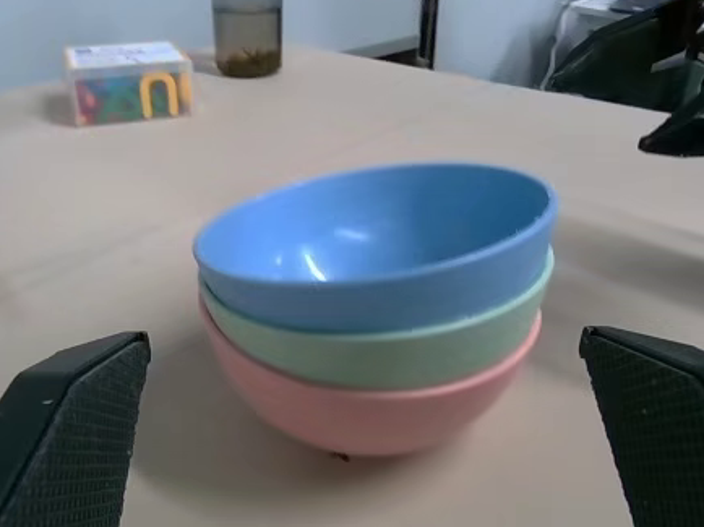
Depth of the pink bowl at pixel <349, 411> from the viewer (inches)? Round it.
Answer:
8 in
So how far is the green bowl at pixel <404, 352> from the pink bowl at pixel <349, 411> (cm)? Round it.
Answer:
3 cm
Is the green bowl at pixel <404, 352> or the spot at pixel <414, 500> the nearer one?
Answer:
the green bowl at pixel <404, 352>
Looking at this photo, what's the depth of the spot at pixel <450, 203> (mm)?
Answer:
283 mm
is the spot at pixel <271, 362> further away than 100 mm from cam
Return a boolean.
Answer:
true
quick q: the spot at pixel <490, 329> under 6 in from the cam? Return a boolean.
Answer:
false
